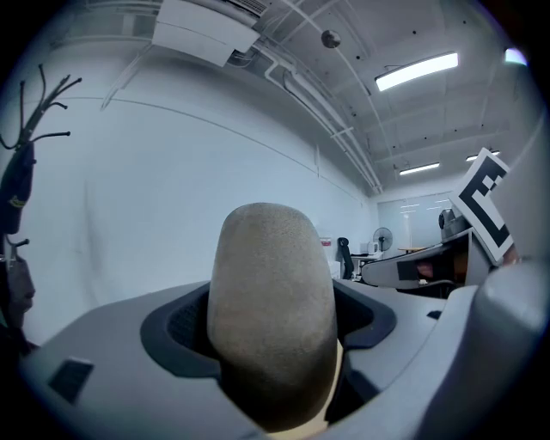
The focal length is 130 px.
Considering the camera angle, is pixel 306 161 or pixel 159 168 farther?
pixel 306 161

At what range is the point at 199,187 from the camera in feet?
3.038

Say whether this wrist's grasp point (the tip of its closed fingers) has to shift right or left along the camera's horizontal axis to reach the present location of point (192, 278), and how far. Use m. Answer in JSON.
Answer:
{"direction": "left", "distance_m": 0.620}

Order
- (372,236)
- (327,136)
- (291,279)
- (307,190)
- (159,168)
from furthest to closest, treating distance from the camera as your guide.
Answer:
(372,236)
(327,136)
(307,190)
(159,168)
(291,279)

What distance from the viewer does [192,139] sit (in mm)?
892

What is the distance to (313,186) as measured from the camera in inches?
74.70

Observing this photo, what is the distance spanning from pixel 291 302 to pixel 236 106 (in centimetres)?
179.0

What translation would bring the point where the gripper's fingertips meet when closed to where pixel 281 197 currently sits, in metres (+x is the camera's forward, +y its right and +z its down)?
(1.348, 0.052, -0.289)

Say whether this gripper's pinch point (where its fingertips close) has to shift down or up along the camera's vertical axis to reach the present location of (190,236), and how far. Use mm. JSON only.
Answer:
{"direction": "down", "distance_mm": 83}

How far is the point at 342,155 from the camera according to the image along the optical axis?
9.893 feet

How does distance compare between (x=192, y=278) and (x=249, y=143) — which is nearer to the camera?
(x=192, y=278)

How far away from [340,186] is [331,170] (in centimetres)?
44.6

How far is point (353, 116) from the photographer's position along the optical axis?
7.812 feet

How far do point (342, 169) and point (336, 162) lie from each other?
1.013ft

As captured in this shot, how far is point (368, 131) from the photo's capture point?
2.738m

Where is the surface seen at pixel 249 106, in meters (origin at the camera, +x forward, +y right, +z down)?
(1.300, -0.323, -1.357)

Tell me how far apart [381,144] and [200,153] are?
4731 millimetres

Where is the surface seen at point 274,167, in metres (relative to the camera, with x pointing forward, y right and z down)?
(1.447, -0.018, -0.587)

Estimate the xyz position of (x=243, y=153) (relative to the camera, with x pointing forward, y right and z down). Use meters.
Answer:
(1.205, -0.323, -0.644)

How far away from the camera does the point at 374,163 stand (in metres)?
3.606

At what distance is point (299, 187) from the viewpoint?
1683 mm

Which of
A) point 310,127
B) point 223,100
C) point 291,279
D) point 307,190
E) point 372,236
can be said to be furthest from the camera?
point 372,236

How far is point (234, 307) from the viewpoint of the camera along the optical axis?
65 mm

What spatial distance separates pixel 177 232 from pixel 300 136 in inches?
82.09

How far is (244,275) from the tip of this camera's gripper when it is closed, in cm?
5.0

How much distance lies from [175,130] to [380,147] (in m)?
4.961

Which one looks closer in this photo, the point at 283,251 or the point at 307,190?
the point at 283,251
